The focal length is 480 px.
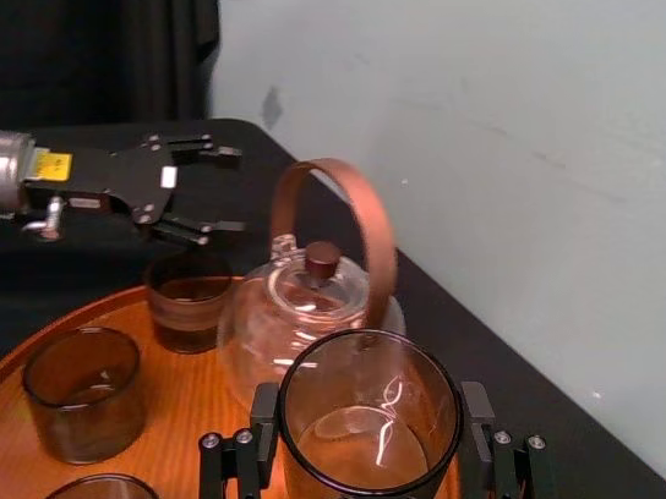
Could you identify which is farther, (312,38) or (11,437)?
(312,38)

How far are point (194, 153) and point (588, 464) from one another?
1.308 feet

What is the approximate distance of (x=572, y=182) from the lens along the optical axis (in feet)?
1.267

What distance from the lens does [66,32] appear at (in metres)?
0.855

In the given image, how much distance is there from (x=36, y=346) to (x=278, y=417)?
11.76 inches

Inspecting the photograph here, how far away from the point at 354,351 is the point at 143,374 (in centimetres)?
24.6

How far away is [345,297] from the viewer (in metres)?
0.336

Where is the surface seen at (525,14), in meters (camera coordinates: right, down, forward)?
(0.160, -0.196, 0.393)

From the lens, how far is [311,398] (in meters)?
0.194

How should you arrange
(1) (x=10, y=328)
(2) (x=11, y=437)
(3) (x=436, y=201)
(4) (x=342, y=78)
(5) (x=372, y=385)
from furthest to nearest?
(4) (x=342, y=78) → (3) (x=436, y=201) → (1) (x=10, y=328) → (2) (x=11, y=437) → (5) (x=372, y=385)

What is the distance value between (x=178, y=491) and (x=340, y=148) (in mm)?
478

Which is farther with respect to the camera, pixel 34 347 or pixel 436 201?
pixel 436 201

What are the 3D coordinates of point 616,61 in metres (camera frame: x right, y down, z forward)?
(0.206, -0.136, 0.340)

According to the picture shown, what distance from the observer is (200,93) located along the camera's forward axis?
1030 millimetres

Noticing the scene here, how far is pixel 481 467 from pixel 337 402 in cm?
7.2

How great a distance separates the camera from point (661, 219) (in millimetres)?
333

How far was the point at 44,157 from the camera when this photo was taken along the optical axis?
35.0cm

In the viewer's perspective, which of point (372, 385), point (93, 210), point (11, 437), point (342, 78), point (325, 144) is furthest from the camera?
point (325, 144)

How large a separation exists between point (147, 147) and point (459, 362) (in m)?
0.322

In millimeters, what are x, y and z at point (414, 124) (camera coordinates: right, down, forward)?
(90, -139, 531)

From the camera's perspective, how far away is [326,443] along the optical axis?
0.198 meters

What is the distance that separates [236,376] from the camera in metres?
0.345

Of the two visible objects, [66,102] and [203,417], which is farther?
[66,102]
